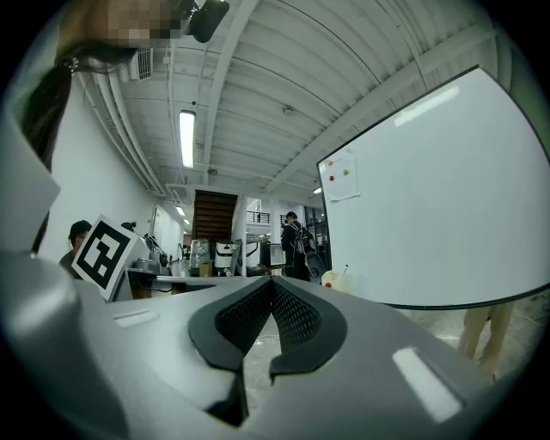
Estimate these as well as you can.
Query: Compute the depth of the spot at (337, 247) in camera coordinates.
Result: 0.67 m
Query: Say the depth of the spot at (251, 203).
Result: 3.73 m
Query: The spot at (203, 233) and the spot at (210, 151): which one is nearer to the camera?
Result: the spot at (210, 151)
